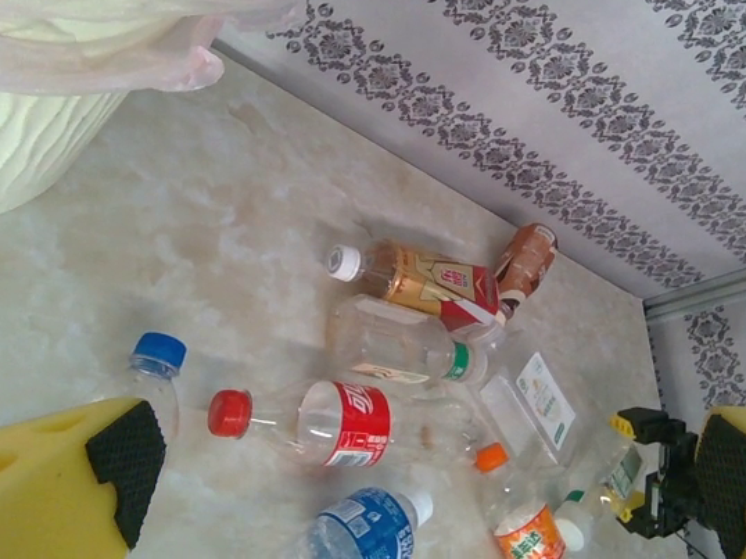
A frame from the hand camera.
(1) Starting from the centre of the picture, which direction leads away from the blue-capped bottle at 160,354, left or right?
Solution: right
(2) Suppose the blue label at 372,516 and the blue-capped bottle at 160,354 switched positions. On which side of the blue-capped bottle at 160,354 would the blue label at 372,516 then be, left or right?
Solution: left
